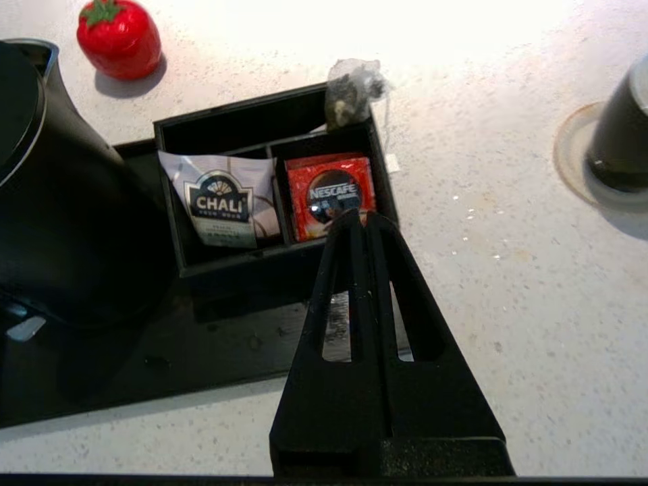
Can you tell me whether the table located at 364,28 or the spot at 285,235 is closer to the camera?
the spot at 285,235
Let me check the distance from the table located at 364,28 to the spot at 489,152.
approx. 18.9 cm
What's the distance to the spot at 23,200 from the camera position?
approx. 23.2 cm
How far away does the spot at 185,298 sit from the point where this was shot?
approx. 37.0 cm
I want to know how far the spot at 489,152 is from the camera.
approx. 40.2 cm
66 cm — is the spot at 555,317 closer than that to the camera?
yes
